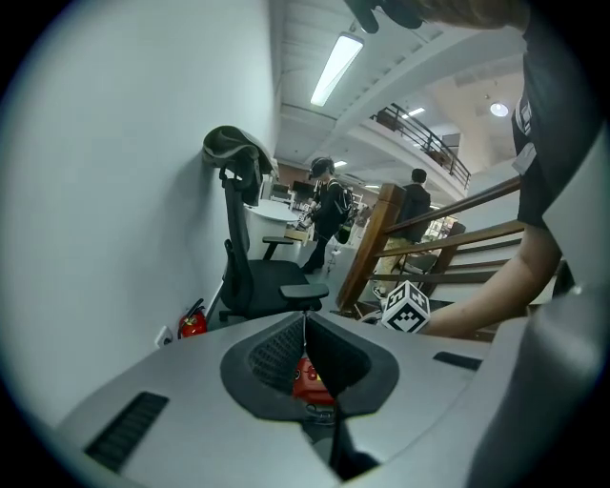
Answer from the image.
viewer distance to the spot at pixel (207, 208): 29.8 inches
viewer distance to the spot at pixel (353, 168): 194.1 inches
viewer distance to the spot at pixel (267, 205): 73.0 inches
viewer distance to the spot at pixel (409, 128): 115.8 inches
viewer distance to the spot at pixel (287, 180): 202.9 inches
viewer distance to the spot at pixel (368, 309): 53.2 inches
